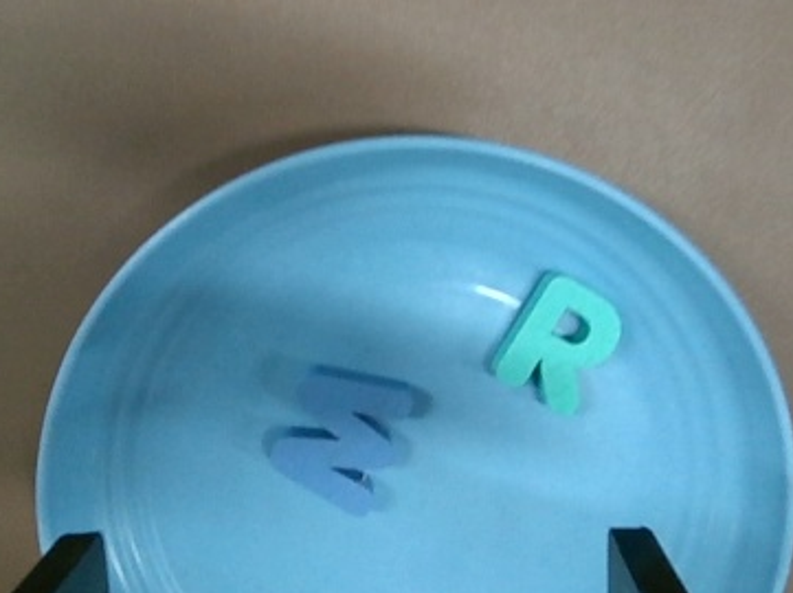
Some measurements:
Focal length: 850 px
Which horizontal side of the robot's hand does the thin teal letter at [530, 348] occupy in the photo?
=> right
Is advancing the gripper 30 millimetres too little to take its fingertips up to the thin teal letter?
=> yes
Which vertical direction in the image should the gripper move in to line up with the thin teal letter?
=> up
